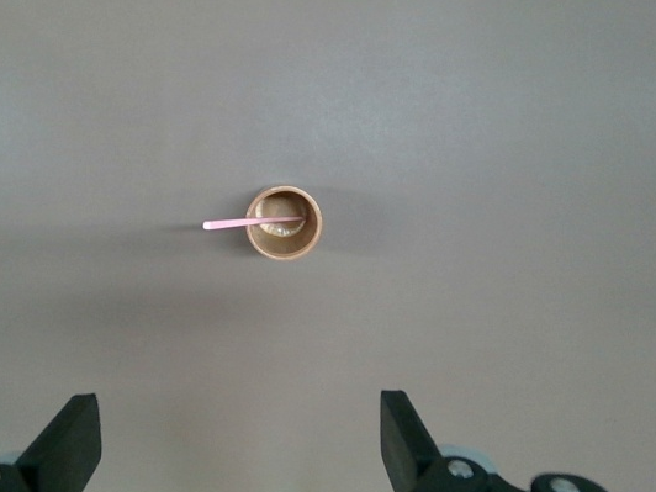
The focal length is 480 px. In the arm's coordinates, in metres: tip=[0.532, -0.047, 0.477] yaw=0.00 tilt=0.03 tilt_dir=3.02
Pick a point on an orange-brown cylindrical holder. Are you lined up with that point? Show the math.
Orange-brown cylindrical holder: pixel (285, 252)
Where the gripper would land: (270, 233)
Offset right in the picture ~ 0.020 m
Offset up in the picture ~ -0.019 m
Picture right, in the arm's axes = (cos(yaw), sin(yaw)) = (cos(0.00), sin(0.00)) = (1.000, 0.000)
Picture up, in the arm's axes = (-sin(yaw), cos(yaw)) = (0.000, 1.000)
Move = offset right * picture right + offset up * picture up = 0.020 * (1.000, 0.000) + (-0.019) * (0.000, 1.000) = (0.020, -0.019) m
Goal = tip + move = (0.532, -0.047) + (0.020, -0.019) = (0.552, -0.066) m
Distance to move = sqrt(0.020**2 + (-0.019)**2) = 0.028 m
Lined up (within 0.02 m)? 0.028 >= 0.02, so no
